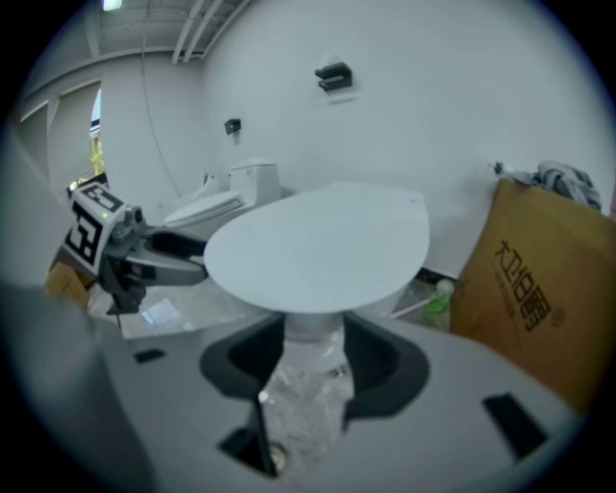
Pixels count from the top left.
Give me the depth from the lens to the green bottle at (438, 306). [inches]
21.2 inches

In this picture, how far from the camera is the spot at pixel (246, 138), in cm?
113.8 centimetres

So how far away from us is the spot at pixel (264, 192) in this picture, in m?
0.848 metres

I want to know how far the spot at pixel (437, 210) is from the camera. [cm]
55.9 centimetres

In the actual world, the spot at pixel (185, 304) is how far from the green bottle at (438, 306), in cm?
137.2 centimetres

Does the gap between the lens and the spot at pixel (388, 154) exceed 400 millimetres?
Yep

